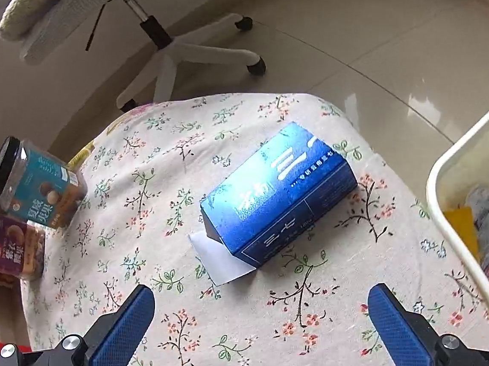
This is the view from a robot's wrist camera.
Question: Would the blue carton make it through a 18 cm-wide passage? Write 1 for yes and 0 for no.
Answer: 1

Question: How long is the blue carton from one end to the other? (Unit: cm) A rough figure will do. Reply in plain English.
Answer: Best guess, 11 cm.

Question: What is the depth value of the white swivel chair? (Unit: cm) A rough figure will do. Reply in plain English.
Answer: The white swivel chair sits about 64 cm away.

